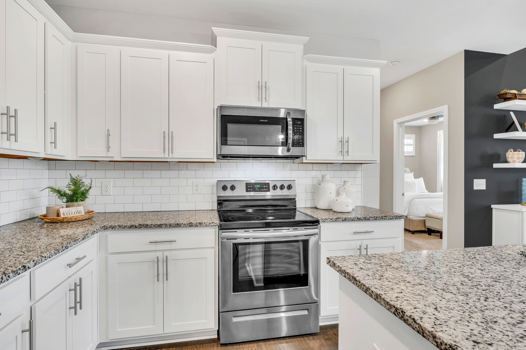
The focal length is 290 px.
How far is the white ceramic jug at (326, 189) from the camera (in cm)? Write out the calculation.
Opposite edges: (325, 174), (325, 209)
Real size ~ 32.6 cm
Size in the image = 209 - 174 = 35 px
Depth = focal length * real size / size in the image = 290 * 32.6 / 35 = 270.1 cm
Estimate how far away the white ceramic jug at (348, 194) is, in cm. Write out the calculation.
Opposite edges: (338, 188), (355, 206)
Real size ~ 23.2 cm
Size in the image = sqrt((355 - 338)**2 + (206 - 188)**2) = 25 px
Depth = focal length * real size / size in the image = 290 * 23.2 / 25 = 269.1 cm
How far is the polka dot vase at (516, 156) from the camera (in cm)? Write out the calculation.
Opposite edges: (505, 155), (524, 155)
Real size ~ 20.7 cm
Size in the image = 524 - 505 = 19 px
Depth = focal length * real size / size in the image = 290 * 20.7 / 19 = 315.9 cm
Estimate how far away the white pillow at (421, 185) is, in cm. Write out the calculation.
Opposite edges: (420, 177), (423, 192)
Real size ~ 37.0 cm
Size in the image = sqrt((423 - 420)**2 + (192 - 177)**2) = 15 px
Depth = focal length * real size / size in the image = 290 * 37.0 / 15 = 715.3 cm
